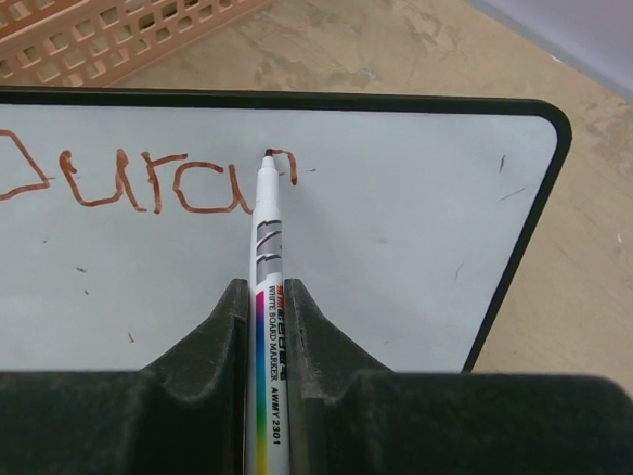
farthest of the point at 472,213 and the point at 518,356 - The point at 518,356.
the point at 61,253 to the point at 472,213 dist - 7.2 in.
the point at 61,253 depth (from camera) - 7.8 in.
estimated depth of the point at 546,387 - 1.4 in.
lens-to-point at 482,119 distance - 7.5 in.
